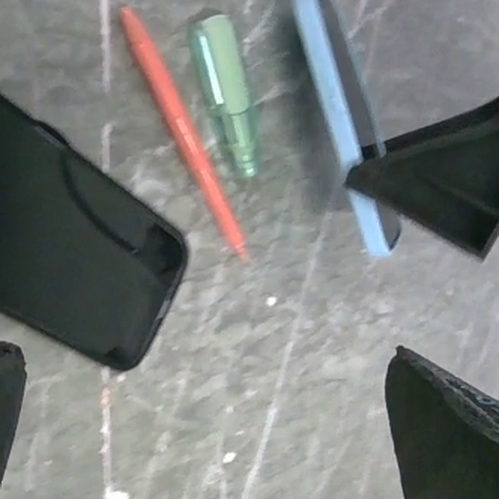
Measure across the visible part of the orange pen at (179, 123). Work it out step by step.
True span ~ 14.3 cm
Opposite edges: (124, 8), (244, 259)
Span in the image = sqrt((244 - 124)**2 + (259 - 8)**2) = 278 px
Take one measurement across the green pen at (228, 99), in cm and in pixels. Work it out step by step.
True span ~ 8.7 cm
Opposite edges: (205, 10), (249, 176)
Span in the image = sqrt((249 - 205)**2 + (176 - 10)**2) = 172 px
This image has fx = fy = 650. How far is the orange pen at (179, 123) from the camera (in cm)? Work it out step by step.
Distance from the camera = focal length * true span / span in the image = 650 * 14.3 / 278 = 33.4 cm
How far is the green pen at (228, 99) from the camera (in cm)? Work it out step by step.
Distance from the camera = focal length * true span / span in the image = 650 * 8.7 / 172 = 32.9 cm
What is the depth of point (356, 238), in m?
0.447
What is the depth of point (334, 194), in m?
0.424
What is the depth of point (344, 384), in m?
0.453
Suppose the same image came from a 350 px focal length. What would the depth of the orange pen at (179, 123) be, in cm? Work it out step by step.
Distance from the camera = focal length * true span / span in the image = 350 * 14.3 / 278 = 18.0 cm
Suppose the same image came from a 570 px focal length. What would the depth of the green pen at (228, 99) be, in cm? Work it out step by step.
Distance from the camera = focal length * true span / span in the image = 570 * 8.7 / 172 = 28.8 cm
